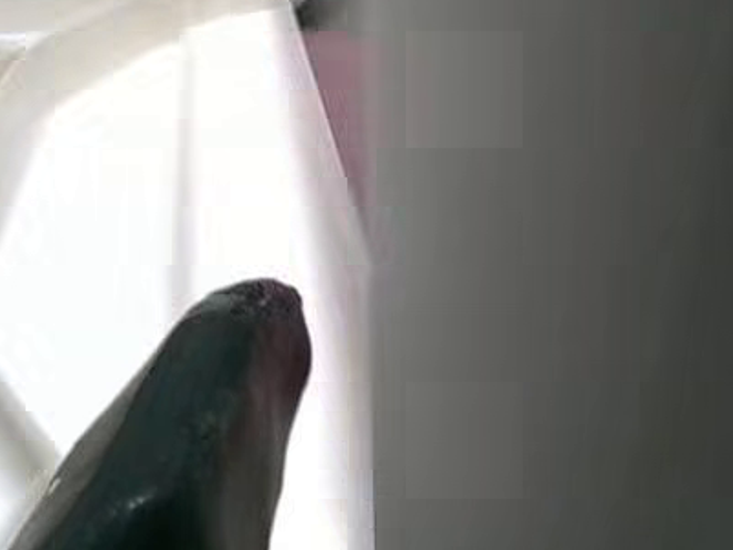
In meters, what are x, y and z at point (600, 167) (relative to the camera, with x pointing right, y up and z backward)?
(0.021, 0.010, -0.066)

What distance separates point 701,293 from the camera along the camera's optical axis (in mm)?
69

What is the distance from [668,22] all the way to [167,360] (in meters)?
0.059

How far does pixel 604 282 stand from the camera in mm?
71

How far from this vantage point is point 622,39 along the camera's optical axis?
0.197ft

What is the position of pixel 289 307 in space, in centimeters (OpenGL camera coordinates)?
(-1.0, -0.4, -9.9)

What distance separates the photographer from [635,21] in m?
0.059

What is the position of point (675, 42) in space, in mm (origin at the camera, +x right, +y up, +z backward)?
(26, 19, -59)

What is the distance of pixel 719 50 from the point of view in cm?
5.9

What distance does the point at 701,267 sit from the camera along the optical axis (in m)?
0.068

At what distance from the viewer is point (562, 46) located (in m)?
0.061

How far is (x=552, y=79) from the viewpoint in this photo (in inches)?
2.48

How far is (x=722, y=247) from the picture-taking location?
6.7 centimetres

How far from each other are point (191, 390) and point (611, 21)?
0.049 m
